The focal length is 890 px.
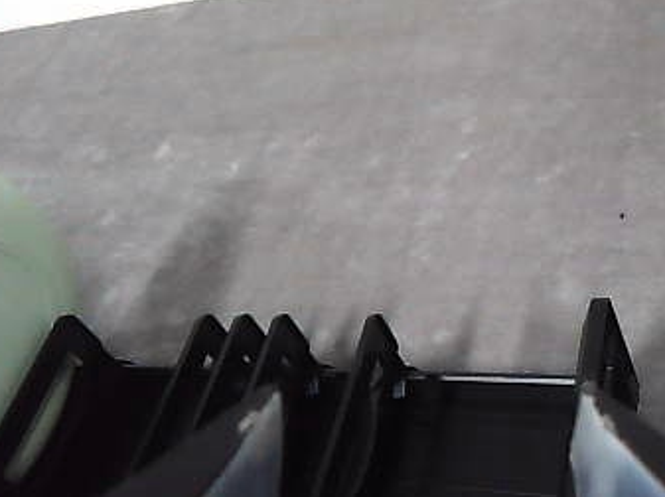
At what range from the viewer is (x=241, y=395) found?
43.4 centimetres

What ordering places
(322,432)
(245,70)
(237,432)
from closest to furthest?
(237,432) < (322,432) < (245,70)

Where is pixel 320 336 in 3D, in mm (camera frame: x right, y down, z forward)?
(-7, 52, 529)

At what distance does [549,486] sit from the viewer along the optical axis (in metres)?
0.406

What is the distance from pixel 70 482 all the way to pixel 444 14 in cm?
42.3

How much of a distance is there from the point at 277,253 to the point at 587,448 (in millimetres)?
480

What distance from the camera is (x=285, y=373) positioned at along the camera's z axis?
454mm

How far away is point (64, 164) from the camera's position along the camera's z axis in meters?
0.758

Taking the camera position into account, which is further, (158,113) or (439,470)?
(158,113)

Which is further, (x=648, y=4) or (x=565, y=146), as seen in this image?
(x=648, y=4)

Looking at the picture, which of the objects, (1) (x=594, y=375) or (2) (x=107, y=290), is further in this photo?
(2) (x=107, y=290)

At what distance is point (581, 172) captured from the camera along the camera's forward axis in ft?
1.720

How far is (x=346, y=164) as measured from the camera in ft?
2.025

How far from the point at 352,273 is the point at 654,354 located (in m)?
0.195

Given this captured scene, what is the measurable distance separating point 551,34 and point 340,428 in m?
0.359

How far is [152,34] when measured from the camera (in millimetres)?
847

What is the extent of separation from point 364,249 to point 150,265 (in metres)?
0.164

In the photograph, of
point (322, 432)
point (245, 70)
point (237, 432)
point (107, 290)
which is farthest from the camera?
point (245, 70)

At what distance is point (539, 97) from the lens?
581mm

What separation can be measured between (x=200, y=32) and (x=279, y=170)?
23.4cm

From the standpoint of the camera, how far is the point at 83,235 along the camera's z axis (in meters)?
0.685

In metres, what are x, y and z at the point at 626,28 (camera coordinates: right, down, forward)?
(0.200, -0.150, 0.588)

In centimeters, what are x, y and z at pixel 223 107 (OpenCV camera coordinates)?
(-8.6, -11.3, 72.1)
